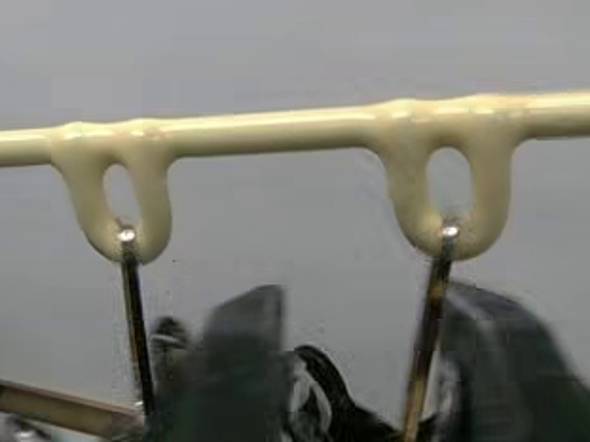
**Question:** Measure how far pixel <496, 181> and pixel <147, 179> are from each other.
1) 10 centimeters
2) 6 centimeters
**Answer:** 2

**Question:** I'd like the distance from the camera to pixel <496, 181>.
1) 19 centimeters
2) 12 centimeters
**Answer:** 2

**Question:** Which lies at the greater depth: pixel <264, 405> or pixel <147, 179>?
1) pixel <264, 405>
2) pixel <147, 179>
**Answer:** 2

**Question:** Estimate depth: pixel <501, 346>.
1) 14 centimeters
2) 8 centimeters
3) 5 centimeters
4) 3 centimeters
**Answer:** 2

